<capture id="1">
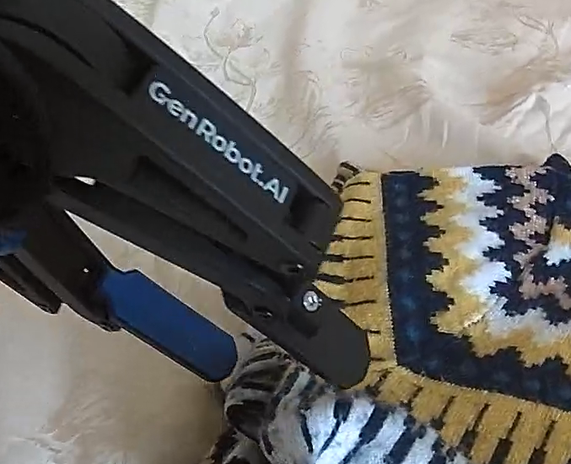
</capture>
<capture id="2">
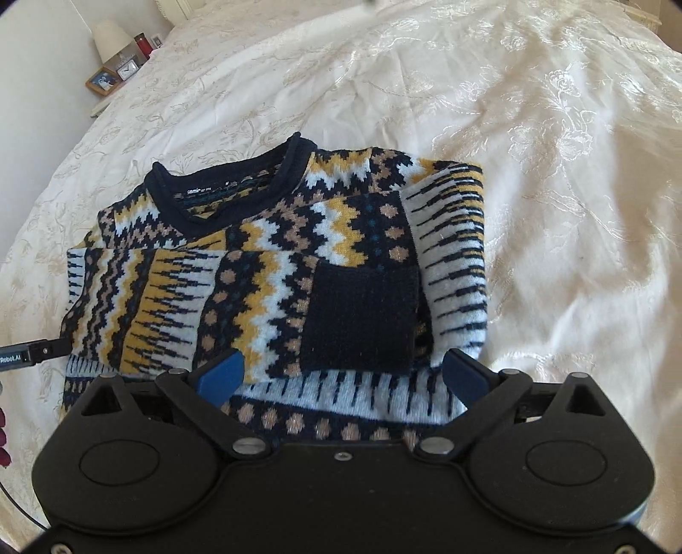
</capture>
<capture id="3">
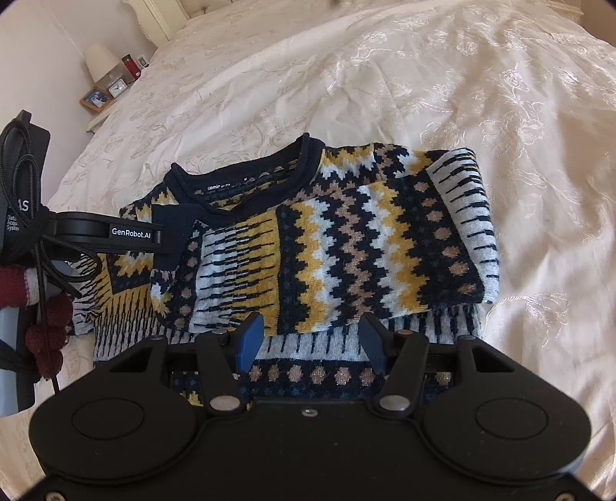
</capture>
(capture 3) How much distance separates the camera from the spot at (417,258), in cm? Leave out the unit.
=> 20
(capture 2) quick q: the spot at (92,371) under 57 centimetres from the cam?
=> Yep.
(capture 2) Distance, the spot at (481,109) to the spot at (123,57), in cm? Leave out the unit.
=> 192
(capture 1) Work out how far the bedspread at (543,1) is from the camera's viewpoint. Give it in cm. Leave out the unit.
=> 58
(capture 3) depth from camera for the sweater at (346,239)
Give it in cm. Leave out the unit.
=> 23
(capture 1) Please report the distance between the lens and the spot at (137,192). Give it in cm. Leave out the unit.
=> 12
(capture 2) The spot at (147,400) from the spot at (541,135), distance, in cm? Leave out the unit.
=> 31
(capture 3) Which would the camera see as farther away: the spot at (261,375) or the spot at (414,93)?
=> spot at (414,93)
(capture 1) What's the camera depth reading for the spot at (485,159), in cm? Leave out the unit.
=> 34
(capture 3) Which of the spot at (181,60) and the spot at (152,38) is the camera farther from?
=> spot at (152,38)
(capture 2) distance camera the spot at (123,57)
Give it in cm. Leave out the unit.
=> 110
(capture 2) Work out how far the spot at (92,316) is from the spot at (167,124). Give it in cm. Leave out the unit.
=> 34
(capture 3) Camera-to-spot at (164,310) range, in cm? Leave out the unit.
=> 25
